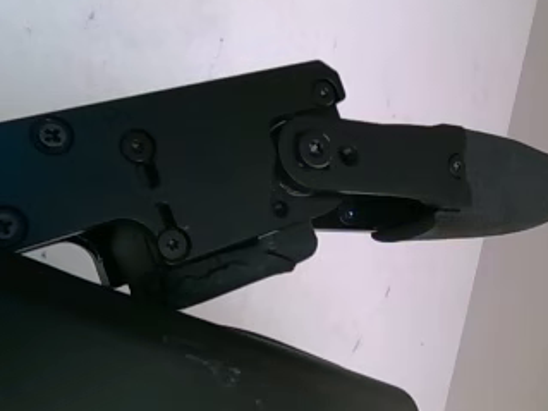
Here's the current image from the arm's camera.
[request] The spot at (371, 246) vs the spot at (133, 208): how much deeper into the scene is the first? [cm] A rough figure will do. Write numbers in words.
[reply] Thirty-one centimetres.
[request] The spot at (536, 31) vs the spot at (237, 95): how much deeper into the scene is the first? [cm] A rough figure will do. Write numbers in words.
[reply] Sixty-three centimetres.
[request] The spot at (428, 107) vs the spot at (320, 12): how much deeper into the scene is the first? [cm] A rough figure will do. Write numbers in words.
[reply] Ten centimetres.
